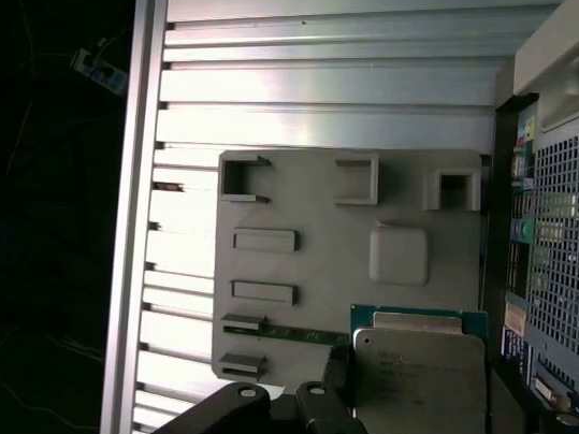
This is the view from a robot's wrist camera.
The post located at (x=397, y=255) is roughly 2.7 cm across.
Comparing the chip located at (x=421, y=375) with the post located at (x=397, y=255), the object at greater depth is the post.
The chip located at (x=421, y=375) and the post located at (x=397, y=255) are 6.6 cm apart.
